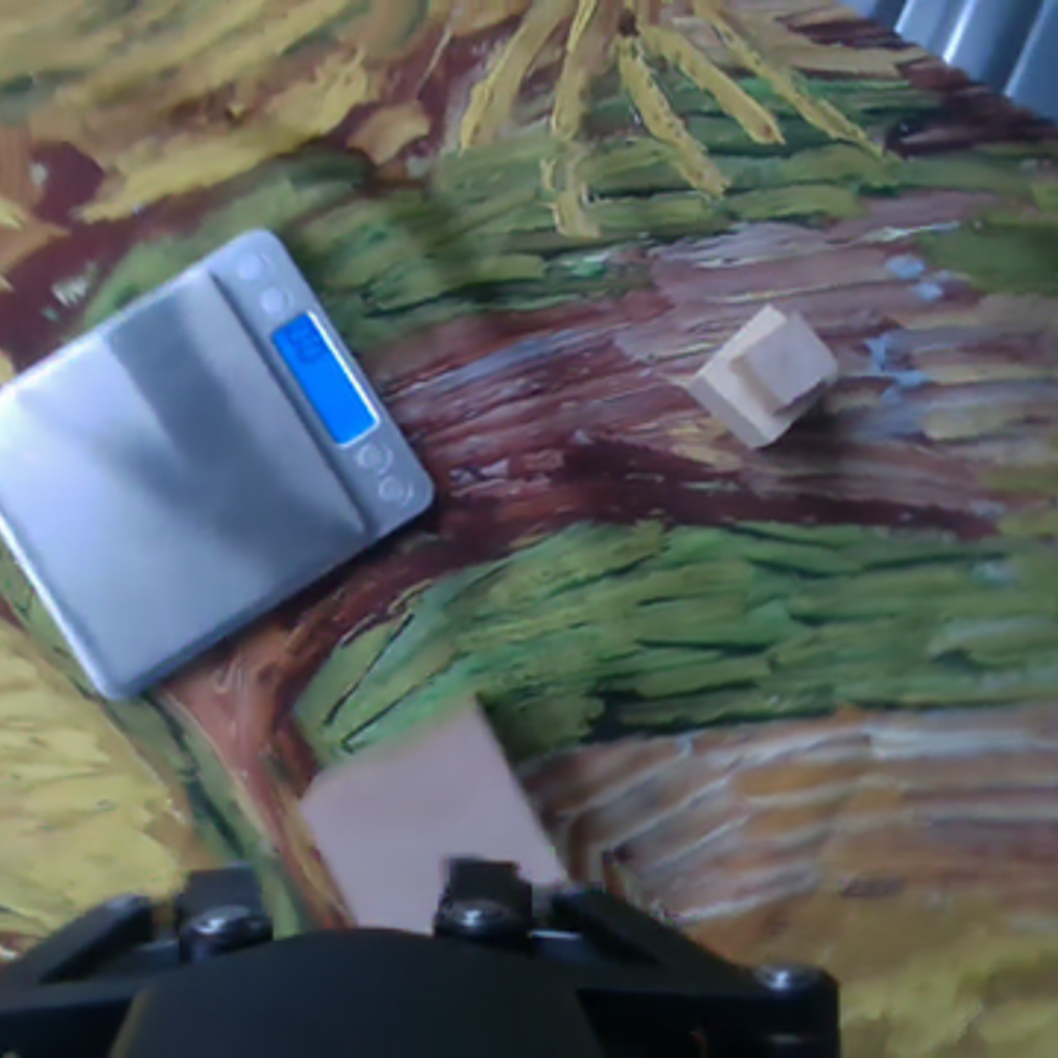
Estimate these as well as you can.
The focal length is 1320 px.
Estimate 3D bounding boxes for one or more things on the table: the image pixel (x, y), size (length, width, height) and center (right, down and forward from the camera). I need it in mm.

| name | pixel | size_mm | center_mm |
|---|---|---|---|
| small wooden block | [762, 377] | [31, 29, 48] | [69, -45, 409] |

